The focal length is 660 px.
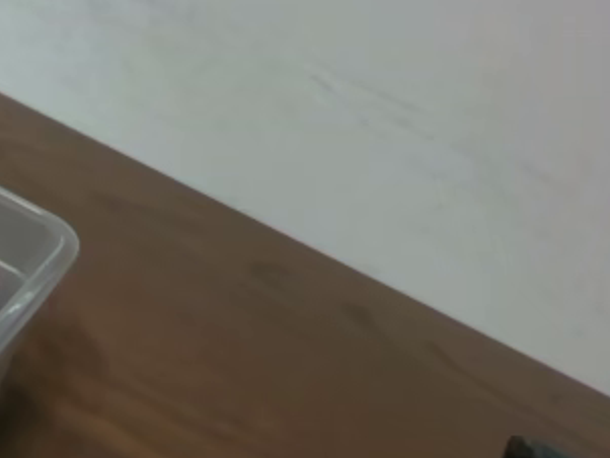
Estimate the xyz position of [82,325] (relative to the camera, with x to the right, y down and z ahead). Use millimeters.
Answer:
(-132, 57, 372)

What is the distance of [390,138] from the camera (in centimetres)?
58.8

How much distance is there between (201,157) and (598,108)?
0.324 metres

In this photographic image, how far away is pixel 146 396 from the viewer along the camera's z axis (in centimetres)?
35.1

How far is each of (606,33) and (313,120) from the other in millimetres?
226

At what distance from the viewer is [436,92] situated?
57.2cm

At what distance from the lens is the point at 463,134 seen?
22.99 inches

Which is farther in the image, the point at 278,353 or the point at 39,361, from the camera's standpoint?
the point at 278,353

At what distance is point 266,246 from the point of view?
587mm

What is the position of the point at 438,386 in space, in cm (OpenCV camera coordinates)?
(9.8, 12.0, 52.8)

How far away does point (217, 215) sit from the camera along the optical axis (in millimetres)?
587

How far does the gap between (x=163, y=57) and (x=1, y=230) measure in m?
0.335

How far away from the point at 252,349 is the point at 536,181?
0.972ft

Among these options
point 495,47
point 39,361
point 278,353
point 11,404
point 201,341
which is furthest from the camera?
point 495,47

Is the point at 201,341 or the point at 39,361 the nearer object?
the point at 39,361

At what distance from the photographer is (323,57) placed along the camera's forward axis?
566mm

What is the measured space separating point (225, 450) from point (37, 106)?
1.318ft

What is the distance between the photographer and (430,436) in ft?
1.514

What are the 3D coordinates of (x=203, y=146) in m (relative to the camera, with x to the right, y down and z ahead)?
(-0.094, -0.075, 0.601)

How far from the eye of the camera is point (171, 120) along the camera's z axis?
59.3 cm

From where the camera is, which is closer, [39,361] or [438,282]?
[39,361]

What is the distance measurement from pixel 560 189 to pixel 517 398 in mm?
176

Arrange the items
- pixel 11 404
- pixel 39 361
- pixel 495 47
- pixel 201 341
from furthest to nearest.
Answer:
pixel 495 47, pixel 201 341, pixel 39 361, pixel 11 404
